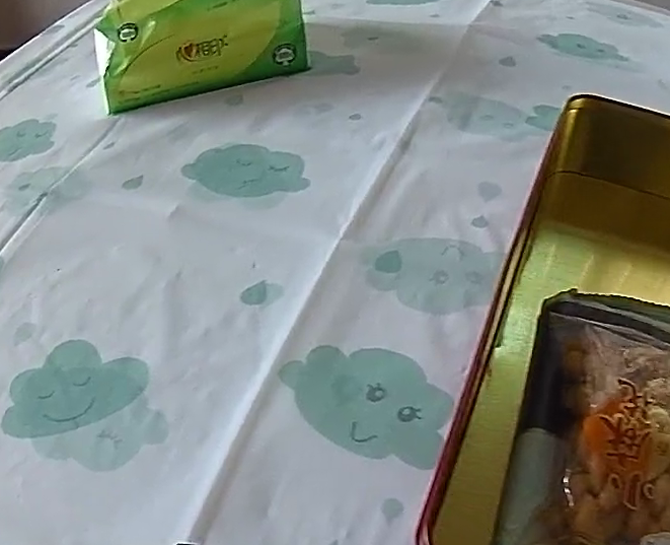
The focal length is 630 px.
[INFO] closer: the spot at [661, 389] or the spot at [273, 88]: the spot at [661, 389]
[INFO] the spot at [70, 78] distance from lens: 44cm
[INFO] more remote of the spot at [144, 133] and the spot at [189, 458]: the spot at [144, 133]
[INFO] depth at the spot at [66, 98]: 42cm
